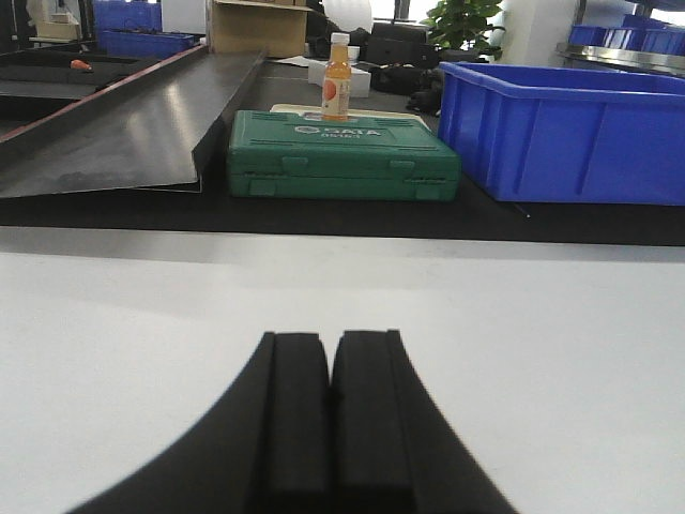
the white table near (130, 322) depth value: 515 millimeters
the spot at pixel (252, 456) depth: 75 millimeters
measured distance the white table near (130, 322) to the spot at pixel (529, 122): 590 millimeters
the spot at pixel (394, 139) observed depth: 829 millimeters
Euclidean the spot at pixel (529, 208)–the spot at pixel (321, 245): 334 millimeters
